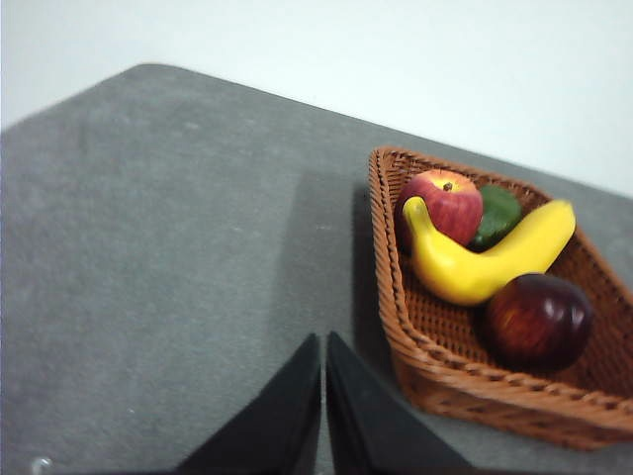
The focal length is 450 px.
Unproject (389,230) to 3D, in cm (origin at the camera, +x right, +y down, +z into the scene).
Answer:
(4.5, -0.5, 31.0)

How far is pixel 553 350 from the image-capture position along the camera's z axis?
0.901 feet

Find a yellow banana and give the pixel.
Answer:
(486, 263)

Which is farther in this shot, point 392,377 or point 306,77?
point 306,77

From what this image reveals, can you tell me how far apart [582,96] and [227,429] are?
30.89 inches

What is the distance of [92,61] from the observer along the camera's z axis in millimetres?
677

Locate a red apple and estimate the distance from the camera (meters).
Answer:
[445,203], 0.344 meters

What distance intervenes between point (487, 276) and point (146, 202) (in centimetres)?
26.8

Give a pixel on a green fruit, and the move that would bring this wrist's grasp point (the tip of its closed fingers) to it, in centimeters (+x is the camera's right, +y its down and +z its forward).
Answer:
[499, 213], offset (15.3, -5.1, 27.1)

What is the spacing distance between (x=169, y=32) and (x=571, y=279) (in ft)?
2.012

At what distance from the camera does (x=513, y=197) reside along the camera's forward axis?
1.373 feet

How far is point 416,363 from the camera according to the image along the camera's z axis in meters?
0.217

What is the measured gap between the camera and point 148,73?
62.7 cm

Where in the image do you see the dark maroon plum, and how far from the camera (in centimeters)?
(537, 320), 27.5 centimeters

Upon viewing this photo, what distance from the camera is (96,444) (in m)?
0.200

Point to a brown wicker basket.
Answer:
(396, 328)

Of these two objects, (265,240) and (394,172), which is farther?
(394,172)

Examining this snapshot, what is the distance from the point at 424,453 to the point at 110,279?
26.2 centimetres

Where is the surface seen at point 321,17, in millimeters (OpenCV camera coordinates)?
(-3, -314, 642)

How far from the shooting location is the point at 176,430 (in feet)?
0.707

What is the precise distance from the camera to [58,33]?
0.654 meters
